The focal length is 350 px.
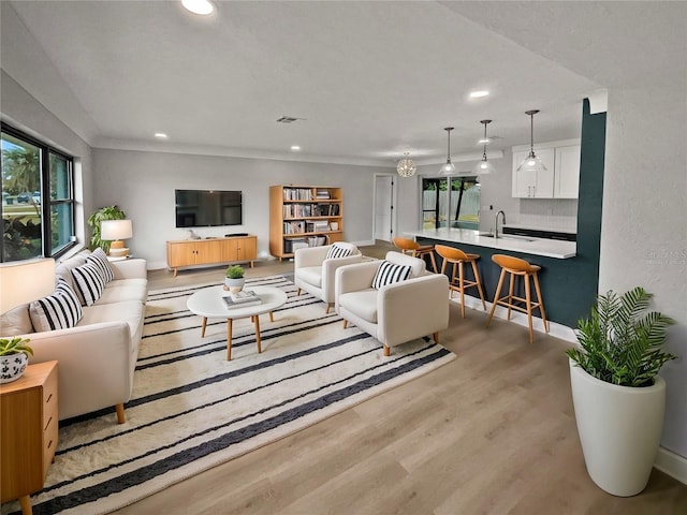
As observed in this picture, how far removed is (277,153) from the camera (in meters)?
7.40

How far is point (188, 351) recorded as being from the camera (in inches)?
126

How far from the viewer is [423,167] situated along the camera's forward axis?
348 inches

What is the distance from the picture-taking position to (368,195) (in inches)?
360

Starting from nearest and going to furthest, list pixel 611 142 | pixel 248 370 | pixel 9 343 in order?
1. pixel 9 343
2. pixel 611 142
3. pixel 248 370

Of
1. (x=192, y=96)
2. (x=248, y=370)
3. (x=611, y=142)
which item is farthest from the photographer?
(x=192, y=96)

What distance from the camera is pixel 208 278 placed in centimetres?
596

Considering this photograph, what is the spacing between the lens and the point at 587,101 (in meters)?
3.34

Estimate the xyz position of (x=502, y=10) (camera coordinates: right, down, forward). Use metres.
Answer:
(0.56, -0.86, 1.23)

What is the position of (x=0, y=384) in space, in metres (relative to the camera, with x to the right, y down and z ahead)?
(-1.54, 0.57, 1.59)

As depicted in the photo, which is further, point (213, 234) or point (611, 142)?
point (213, 234)

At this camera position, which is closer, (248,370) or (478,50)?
(478,50)

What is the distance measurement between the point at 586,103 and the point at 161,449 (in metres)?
4.40

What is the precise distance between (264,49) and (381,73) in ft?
3.05

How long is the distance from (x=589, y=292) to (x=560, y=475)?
213 cm

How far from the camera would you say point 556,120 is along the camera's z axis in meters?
4.38

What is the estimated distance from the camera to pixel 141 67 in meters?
2.71

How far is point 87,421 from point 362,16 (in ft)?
9.61

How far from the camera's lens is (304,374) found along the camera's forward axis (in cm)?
282

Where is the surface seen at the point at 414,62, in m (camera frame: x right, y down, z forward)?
(0.52, -1.42, 2.58)

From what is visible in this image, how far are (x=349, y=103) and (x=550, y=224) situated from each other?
4669 millimetres

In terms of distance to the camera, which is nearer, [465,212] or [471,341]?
[471,341]

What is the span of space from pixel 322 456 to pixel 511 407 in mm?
1341
